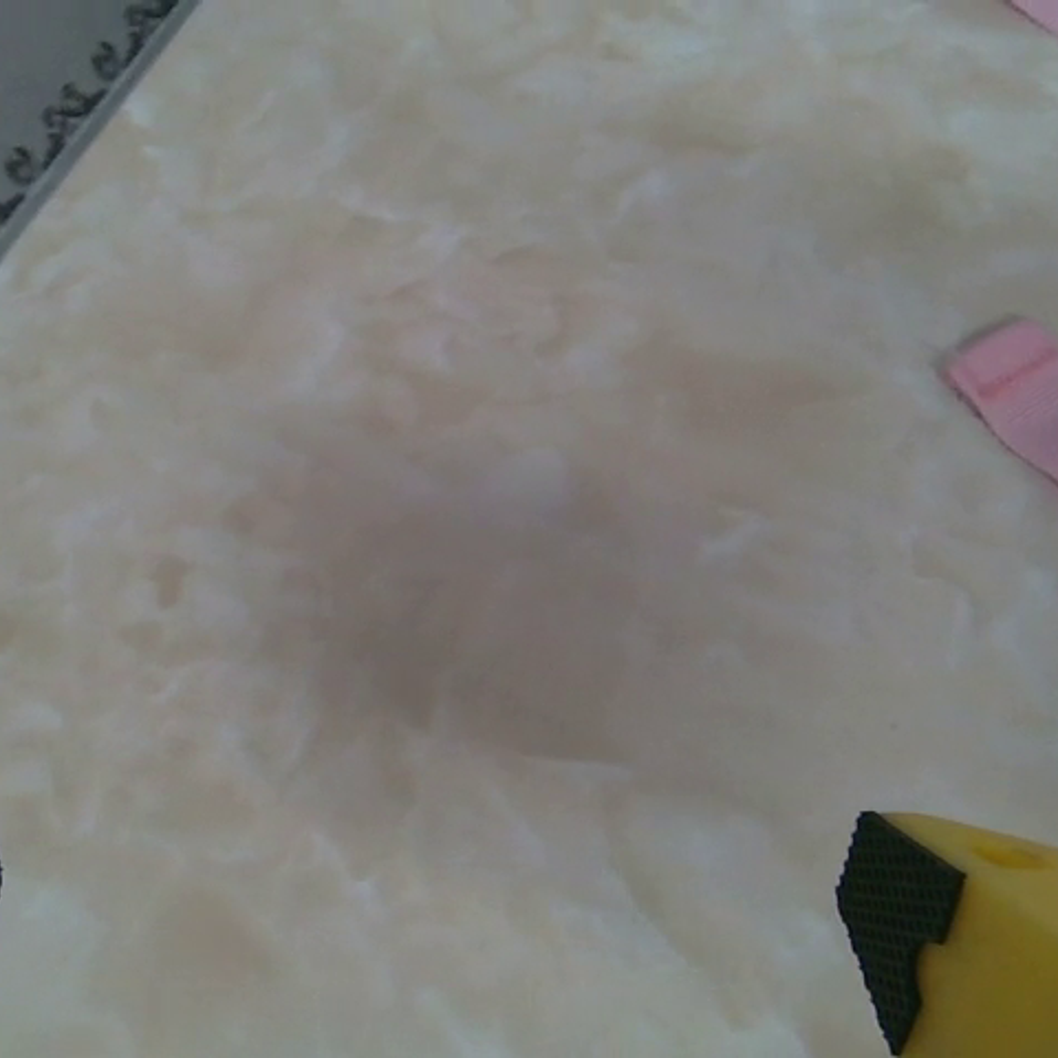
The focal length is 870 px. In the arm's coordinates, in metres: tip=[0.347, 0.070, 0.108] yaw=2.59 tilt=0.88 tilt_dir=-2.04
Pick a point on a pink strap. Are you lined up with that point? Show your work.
Pink strap: at (1043, 408)
Going straight down, the gripper lands at: (464, 885)
Gap right in the picture: about 0.138 m
Gap up in the picture: about 0.102 m
Picture right, in the arm's axes = (cos(yaw), sin(yaw)) = (cos(2.59), sin(2.59)) = (-0.852, 0.524)
Picture up, in the arm's axes = (-sin(yaw), cos(yaw)) = (-0.524, -0.852)
Move = gap right * picture right + gap up * picture up = 0.138 * (-0.852, 0.524) + 0.102 * (-0.524, -0.852) = (-0.171, -0.015) m
Target = tip + move = (0.347, 0.070) + (-0.171, -0.015) = (0.176, 0.055) m
Length of the move = sqrt((-0.171)^2 + (-0.015)^2) = 0.172 m
Lined up (within 0.02 m)? 0.172 >= 0.02, so no
